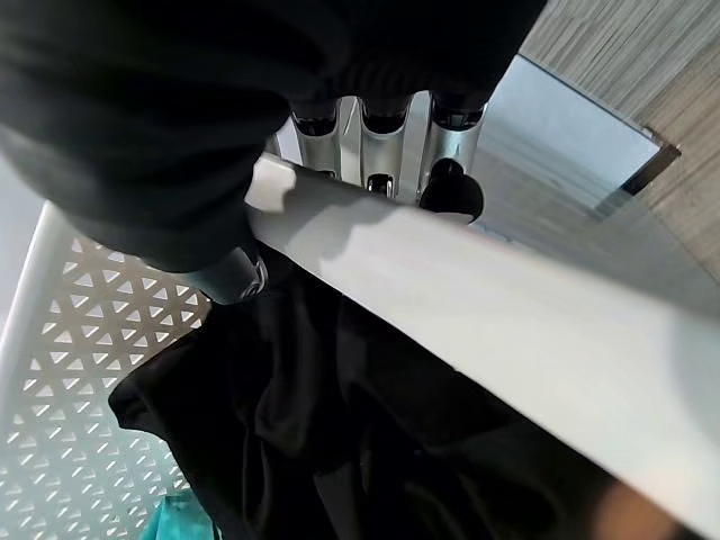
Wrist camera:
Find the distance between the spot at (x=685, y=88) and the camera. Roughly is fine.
869 mm

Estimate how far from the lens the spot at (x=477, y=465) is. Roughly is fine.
107 mm

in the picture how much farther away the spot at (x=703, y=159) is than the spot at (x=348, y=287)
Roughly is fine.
682 mm

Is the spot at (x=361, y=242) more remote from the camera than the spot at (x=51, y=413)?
no

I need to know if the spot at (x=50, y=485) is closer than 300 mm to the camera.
yes

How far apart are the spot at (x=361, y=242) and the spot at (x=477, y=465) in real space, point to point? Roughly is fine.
78 mm

